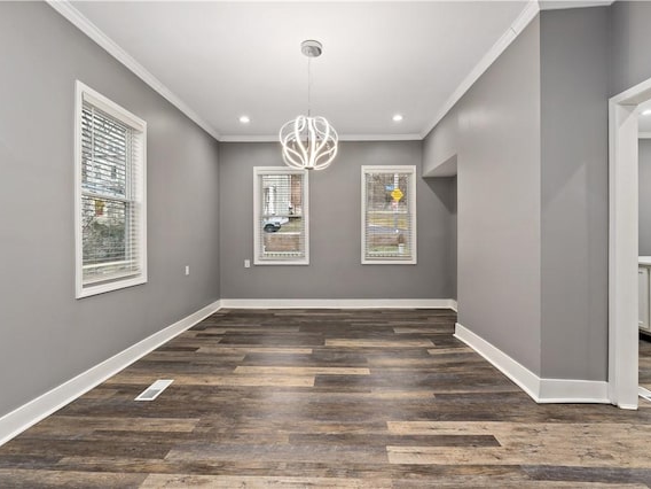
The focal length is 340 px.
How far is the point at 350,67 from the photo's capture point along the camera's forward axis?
3.28 metres

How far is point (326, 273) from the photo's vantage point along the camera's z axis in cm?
568

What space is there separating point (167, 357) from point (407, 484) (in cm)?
261

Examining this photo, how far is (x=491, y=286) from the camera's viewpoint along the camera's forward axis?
10.3ft

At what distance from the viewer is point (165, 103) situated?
152 inches

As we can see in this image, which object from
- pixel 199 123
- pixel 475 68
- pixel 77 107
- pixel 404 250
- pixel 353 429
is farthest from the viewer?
pixel 404 250

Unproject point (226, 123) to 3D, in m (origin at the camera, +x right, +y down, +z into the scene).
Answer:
(-1.45, -1.77, 4.96)

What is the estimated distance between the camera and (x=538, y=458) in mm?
1803

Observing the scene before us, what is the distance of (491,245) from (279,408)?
231 cm

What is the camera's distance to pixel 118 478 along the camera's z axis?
66.0 inches

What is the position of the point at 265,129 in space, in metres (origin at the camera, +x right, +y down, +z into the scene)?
(-0.92, -1.76, 5.19)

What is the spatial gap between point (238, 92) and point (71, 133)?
1884 mm

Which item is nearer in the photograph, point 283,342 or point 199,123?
point 283,342

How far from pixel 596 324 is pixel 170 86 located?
4485 millimetres

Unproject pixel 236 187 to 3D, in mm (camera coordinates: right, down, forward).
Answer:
(-1489, -949, 5677)

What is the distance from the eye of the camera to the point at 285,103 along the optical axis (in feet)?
13.7

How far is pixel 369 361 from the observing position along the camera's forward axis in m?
3.26

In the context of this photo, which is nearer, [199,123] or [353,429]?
[353,429]

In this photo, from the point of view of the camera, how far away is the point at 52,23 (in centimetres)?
232

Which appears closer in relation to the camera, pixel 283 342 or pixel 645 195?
pixel 283 342

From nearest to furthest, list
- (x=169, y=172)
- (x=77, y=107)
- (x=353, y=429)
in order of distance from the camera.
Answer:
(x=353, y=429) → (x=77, y=107) → (x=169, y=172)

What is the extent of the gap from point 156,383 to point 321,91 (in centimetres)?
332

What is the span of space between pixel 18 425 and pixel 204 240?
3201mm
